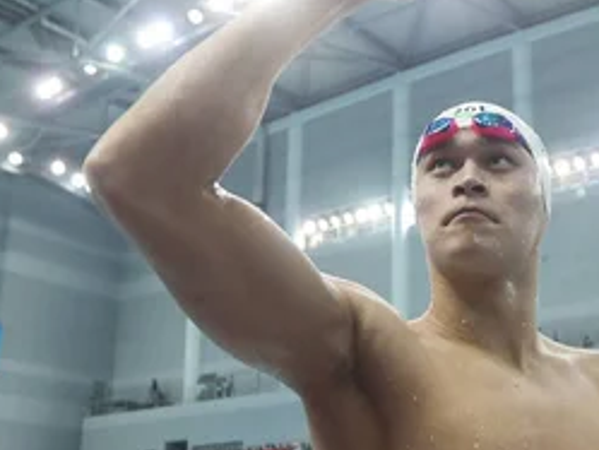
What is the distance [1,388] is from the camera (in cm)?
3014

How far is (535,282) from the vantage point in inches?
74.2

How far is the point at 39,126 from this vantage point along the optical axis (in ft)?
86.5

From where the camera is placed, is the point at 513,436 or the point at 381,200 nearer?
the point at 513,436

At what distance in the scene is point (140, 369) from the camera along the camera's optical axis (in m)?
33.1

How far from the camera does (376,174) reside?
93.8 ft

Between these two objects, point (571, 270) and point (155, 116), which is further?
point (571, 270)

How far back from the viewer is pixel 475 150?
1.76 meters

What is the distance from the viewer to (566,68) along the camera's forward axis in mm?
25577

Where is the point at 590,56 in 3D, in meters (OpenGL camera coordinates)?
(7.40, 4.27, -25.26)

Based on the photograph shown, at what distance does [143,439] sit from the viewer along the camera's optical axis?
30521 millimetres

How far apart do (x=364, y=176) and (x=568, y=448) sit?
2724 cm

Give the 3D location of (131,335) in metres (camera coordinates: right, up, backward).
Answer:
(-5.81, -3.83, -33.77)

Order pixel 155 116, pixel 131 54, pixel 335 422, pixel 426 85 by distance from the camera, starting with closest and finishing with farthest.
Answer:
pixel 155 116
pixel 335 422
pixel 131 54
pixel 426 85

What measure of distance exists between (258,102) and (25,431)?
31097mm

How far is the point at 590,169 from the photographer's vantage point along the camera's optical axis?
81.2 ft

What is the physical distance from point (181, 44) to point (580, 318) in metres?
11.5

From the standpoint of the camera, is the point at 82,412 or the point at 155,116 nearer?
the point at 155,116

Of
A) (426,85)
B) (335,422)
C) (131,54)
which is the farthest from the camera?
(426,85)

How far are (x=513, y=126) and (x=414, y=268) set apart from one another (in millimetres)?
25238

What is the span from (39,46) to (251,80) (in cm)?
2514

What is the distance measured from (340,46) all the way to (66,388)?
1444cm

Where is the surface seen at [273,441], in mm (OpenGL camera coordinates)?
(-743, -6073, -27345)
